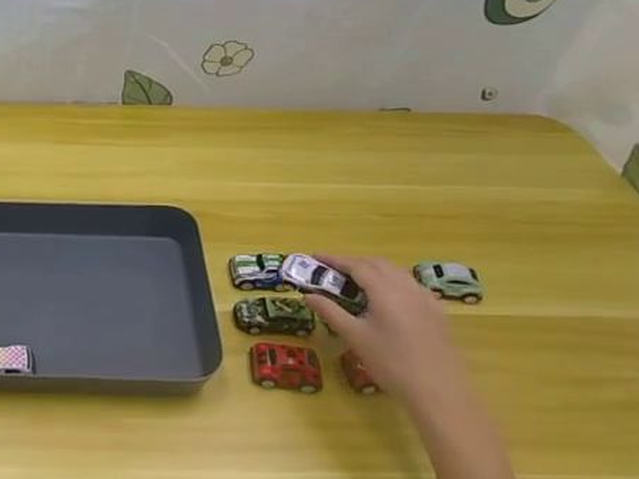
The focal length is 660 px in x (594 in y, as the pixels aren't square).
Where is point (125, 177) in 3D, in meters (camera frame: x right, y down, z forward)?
(-0.183, -0.063, 0.649)

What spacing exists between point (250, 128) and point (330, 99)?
115 millimetres

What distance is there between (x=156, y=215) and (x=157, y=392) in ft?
0.623

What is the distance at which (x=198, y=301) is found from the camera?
588 millimetres

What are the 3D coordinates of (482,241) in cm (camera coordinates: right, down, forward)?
(14.4, -0.3, 73.1)

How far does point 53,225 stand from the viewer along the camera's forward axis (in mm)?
587

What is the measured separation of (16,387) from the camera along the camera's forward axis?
0.485 meters

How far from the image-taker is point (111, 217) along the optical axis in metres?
0.612

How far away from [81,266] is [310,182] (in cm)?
26.0

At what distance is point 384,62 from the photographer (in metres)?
0.796

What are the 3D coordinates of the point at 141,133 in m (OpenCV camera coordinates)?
(-0.180, -0.122, 0.703)

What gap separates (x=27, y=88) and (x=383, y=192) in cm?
40.3

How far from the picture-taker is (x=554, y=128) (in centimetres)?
90.0

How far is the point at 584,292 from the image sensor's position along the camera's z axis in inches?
27.99

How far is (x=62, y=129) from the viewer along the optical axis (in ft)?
2.210

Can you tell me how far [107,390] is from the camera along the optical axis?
51.2 cm
